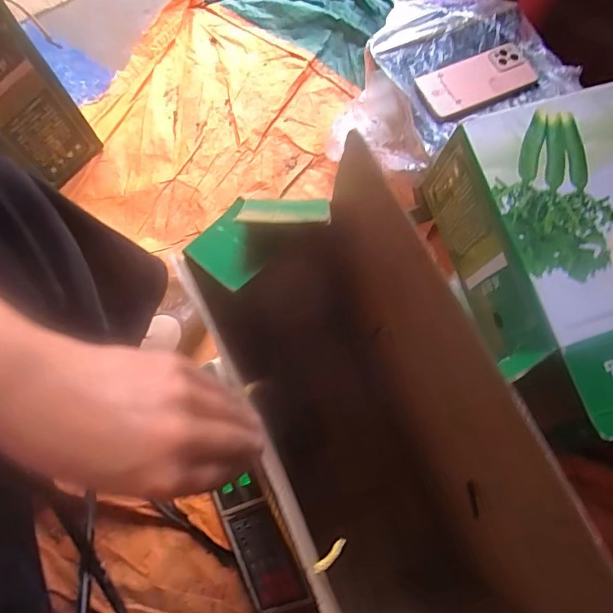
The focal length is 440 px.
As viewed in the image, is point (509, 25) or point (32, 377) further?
point (509, 25)

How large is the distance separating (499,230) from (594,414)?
0.199 meters

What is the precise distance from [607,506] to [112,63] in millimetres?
1153

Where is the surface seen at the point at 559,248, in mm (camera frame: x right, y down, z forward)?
(258, -59, 448)

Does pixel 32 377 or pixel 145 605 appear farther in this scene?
pixel 145 605

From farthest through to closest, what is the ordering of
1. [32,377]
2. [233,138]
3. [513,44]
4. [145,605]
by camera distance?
1. [233,138]
2. [513,44]
3. [145,605]
4. [32,377]

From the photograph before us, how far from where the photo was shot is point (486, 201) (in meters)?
0.464

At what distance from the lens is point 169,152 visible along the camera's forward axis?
774 mm

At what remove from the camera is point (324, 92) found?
82.8 cm

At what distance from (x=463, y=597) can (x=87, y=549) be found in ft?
1.360

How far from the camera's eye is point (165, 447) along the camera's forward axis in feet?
0.664

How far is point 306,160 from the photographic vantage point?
78.4 cm

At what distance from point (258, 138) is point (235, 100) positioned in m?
0.098

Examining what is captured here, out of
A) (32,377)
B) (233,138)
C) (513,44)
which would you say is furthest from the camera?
(233,138)

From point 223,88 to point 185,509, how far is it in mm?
722

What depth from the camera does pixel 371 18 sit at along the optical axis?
86.7cm

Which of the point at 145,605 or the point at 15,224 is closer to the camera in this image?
the point at 15,224

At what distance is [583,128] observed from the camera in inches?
19.00

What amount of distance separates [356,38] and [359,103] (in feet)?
0.582

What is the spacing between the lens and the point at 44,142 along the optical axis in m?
0.661

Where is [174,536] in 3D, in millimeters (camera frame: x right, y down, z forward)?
(-183, 318, 608)

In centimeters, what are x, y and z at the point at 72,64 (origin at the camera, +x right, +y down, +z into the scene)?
(-42.5, -44.0, 79.9)

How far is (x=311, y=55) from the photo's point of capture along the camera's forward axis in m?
0.846
